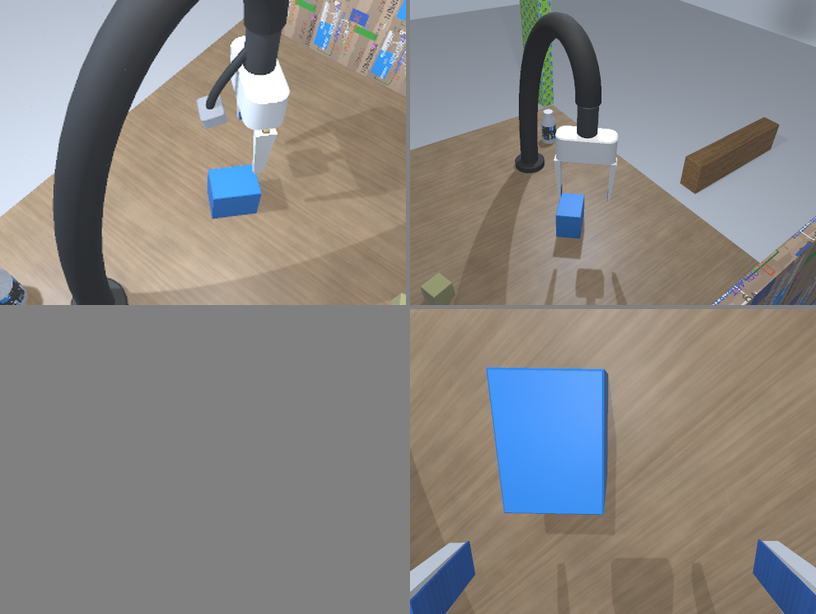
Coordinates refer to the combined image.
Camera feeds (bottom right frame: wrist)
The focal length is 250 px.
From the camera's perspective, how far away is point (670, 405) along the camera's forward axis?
0.689 feet

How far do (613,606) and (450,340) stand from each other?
0.290 metres

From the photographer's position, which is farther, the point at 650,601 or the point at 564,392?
the point at 650,601

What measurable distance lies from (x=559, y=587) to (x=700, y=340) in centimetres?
26.7

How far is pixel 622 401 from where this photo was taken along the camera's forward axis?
209 millimetres

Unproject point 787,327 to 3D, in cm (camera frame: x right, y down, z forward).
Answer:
(13.2, -10.1, 19.2)

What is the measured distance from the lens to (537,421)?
0.138m

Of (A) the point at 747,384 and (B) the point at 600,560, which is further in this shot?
(B) the point at 600,560

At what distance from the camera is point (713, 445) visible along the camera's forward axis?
0.220 m

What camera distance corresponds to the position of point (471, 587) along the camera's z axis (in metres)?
0.267

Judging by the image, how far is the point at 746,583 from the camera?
0.262m

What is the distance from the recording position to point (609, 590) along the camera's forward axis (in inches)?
10.48

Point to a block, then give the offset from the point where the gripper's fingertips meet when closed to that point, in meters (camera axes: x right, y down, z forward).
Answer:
(551, 439), offset (-0.035, -0.049, 0.043)

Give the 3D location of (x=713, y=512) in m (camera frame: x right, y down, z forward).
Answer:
(0.094, 0.048, 0.238)

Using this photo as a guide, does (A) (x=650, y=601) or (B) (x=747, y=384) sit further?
(A) (x=650, y=601)

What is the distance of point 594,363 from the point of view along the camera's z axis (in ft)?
0.660

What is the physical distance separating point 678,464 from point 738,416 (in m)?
0.063

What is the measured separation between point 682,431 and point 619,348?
8.5 centimetres
